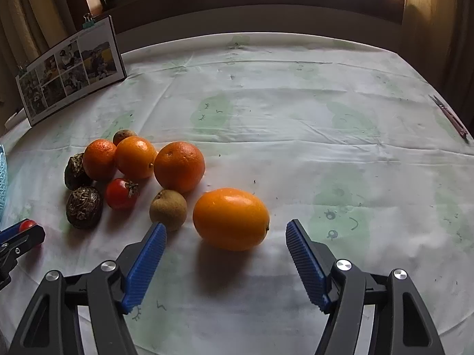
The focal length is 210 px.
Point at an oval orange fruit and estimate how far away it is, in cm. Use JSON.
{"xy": [230, 218], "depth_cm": 11.1}
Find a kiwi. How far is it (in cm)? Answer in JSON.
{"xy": [168, 207], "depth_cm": 13.2}
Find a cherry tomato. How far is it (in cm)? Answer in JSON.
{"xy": [122, 192], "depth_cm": 14.8}
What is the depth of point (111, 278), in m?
0.06
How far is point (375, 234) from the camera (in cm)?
11.4
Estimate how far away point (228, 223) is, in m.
0.11
